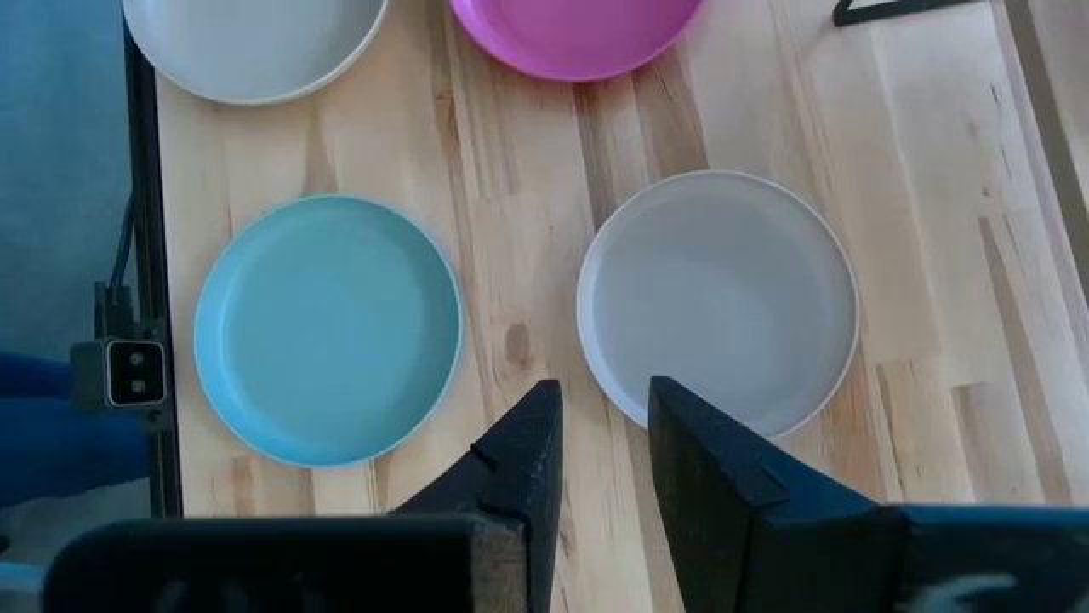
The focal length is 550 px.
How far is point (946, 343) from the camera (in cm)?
37.7
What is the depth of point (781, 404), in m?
0.376
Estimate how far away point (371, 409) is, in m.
0.385
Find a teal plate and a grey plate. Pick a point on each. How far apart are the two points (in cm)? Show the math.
Teal plate: at (327, 327), depth ~ 39.3 cm
Grey plate: at (718, 305), depth ~ 38.6 cm
Offset across the image ~ 27.7 cm
Depth offset = 39.3 - 38.6 = 0.7 cm
Straight-line distance = sqrt(offset across the image**2 + depth offset**2) = sqrt(27.7**2 + 0.7**2) = 27.7 cm
